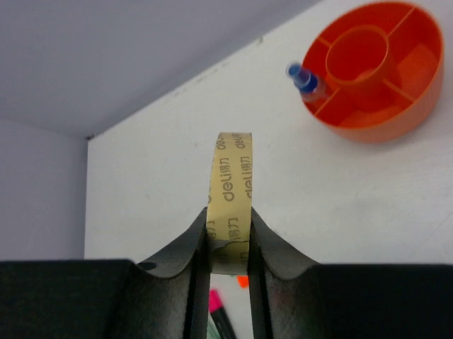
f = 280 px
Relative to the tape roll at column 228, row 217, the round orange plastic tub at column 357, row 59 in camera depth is farther.
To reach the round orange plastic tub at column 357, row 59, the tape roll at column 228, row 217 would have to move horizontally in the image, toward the right.
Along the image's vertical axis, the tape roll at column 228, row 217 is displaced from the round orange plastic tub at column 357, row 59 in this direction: down.
